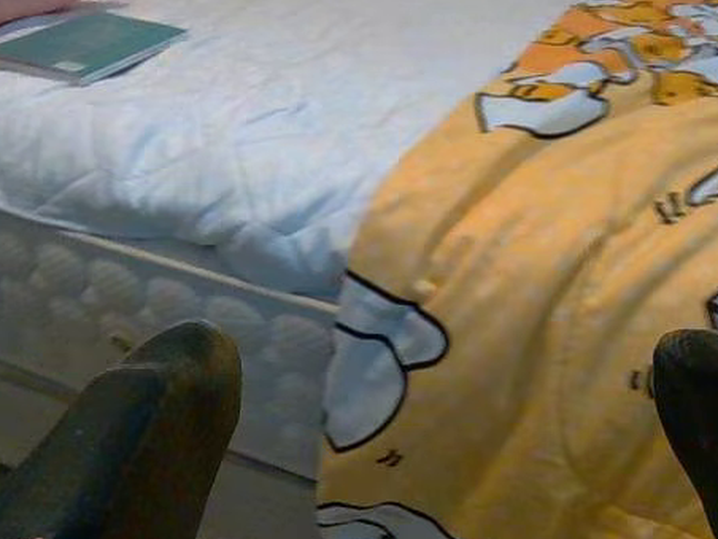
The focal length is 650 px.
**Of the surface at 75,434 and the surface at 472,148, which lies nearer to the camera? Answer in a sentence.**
The closer one is the surface at 75,434.

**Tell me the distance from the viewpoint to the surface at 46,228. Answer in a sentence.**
I'd say 65.2cm.

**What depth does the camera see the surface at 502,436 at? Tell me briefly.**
Maybe 47.1cm.

